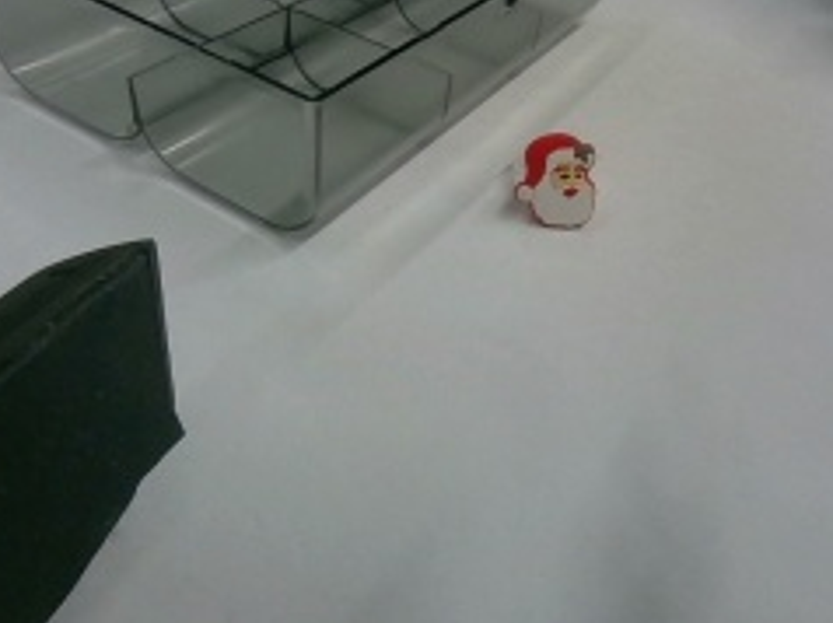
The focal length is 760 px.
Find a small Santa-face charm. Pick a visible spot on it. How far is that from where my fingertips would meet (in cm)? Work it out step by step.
Where the fingertips would meet: pixel (533, 292), depth ≈ 11.4 cm
Small Santa-face charm: pixel (554, 190), depth ≈ 20.9 cm
Forward = object depth − fingertip depth = 20.9 − 11.4 = 9.5 cm
Right of the fingertips ≈ 1.4 cm
Down from the fingertips ≈ -2.2 cm
Distance = √(forward² + right² + down²) = √(9.5² + 1.4² + (-2.2)²) = 9.9 cm
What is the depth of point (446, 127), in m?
0.243
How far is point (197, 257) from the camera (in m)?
0.189
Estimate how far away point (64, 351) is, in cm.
6.7
